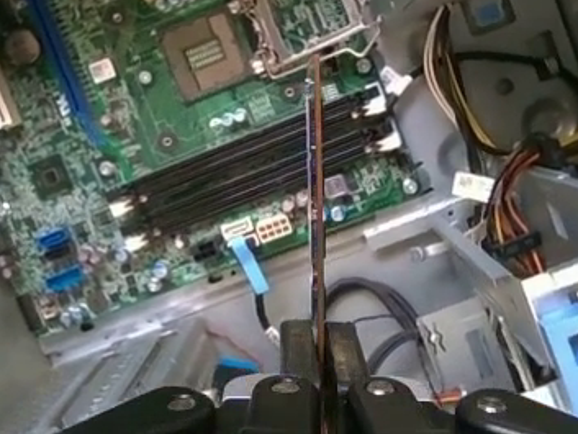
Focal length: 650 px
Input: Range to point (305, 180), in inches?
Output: 14.2 in
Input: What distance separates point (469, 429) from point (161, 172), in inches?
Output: 11.0 in
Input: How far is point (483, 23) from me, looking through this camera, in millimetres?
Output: 358 mm
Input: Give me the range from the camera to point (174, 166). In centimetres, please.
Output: 36.2 cm
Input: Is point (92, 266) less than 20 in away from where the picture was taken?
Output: Yes
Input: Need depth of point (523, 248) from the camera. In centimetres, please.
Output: 34.5 cm
